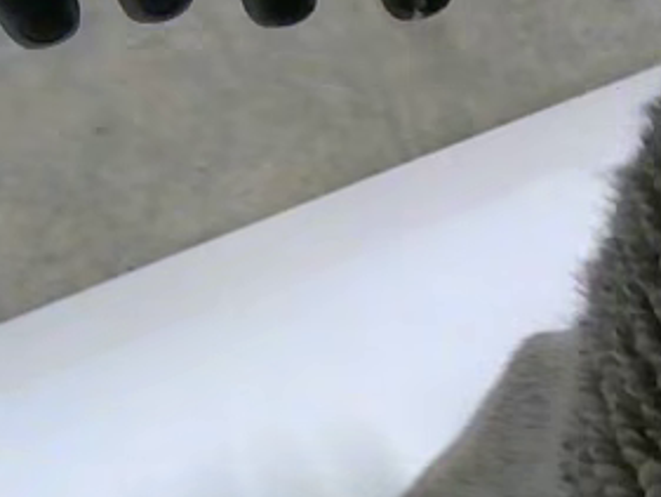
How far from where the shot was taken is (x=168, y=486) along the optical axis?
0.359 m

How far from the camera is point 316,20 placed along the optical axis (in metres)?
0.674

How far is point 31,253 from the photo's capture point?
664mm

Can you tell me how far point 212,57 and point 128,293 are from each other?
6.87 inches

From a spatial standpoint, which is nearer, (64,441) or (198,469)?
(198,469)

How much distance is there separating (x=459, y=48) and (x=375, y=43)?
0.067 metres

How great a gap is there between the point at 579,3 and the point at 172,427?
493mm

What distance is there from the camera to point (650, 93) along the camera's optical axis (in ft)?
2.255

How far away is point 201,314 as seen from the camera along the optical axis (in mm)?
531

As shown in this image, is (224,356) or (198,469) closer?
(198,469)

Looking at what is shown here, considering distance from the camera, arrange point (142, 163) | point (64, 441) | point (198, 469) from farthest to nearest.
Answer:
point (142, 163)
point (64, 441)
point (198, 469)

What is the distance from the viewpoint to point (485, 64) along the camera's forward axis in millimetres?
713

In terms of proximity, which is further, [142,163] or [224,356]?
[142,163]

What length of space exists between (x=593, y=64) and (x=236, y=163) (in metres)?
0.298

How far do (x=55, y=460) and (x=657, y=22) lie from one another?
0.579 metres

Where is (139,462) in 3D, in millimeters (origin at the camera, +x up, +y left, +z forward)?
(-87, 77, 383)

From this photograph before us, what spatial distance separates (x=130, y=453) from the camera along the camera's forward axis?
1.295ft

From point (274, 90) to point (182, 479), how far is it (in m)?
0.378

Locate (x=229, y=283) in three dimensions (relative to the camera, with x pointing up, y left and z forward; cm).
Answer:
(-2.2, 6.0, 56.5)

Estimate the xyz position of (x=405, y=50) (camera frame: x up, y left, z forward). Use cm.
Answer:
(14.8, -5.7, 69.5)

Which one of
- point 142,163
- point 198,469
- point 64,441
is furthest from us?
point 142,163

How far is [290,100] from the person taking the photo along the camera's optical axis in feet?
2.240

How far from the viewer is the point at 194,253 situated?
2.186 feet
